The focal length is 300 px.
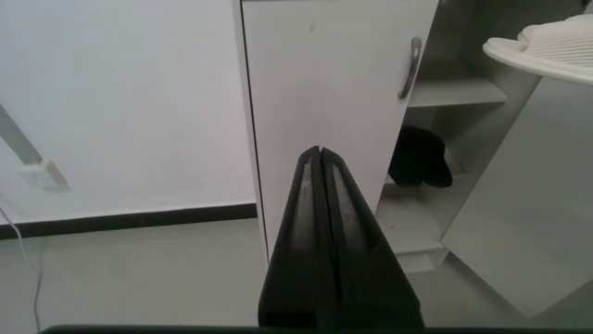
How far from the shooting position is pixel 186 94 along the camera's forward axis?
78.5cm

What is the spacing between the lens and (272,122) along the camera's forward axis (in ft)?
1.76

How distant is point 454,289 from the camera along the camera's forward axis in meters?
1.01

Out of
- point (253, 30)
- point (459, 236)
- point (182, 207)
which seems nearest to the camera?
point (253, 30)

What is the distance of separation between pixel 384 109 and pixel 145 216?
0.93 meters

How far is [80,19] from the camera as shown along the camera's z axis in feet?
2.08

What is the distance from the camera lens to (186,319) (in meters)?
0.88

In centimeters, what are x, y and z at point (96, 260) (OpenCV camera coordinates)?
(-69.2, 31.0, 102.8)

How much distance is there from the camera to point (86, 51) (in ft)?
2.23

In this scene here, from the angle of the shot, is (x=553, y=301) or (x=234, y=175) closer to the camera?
(x=553, y=301)

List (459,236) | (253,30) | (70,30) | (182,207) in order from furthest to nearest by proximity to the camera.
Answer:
(182,207) > (459,236) > (70,30) > (253,30)

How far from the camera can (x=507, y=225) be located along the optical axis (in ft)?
2.44

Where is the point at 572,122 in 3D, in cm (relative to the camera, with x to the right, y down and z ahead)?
(52.0, -9.1, 56.7)

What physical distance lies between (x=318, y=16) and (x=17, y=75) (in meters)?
0.74

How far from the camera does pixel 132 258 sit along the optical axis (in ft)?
3.40

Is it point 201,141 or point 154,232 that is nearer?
point 201,141

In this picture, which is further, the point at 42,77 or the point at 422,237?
the point at 422,237

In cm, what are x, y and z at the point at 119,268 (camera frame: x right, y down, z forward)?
(-60.1, 33.3, 101.1)

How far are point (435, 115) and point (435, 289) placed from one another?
579 millimetres

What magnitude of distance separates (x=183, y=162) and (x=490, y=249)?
919 millimetres

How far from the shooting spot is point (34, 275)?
98.8cm

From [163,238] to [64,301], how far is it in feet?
1.09

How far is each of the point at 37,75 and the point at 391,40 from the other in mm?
796
